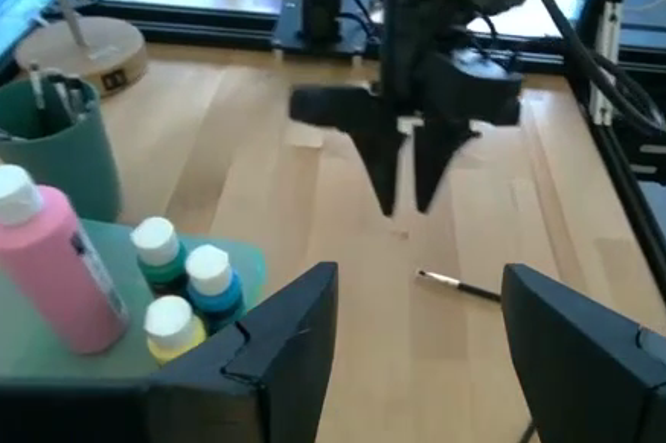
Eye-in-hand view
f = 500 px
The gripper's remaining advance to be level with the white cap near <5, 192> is 15.2 cm.
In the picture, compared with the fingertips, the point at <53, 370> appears lower.
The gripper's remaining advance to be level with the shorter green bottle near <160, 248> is 20.0 cm.
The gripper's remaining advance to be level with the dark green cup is 25.8 cm.
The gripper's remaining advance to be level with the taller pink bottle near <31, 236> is 15.7 cm.
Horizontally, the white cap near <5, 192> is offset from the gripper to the left.
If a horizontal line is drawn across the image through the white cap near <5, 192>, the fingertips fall below it.
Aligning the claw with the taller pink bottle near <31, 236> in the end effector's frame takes 20.5 cm left and 6.0 cm down.
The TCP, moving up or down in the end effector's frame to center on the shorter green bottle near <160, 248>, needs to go 8.8 cm down.
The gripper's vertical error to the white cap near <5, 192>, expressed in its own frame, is 3.2 cm down.
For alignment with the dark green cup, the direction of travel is left.
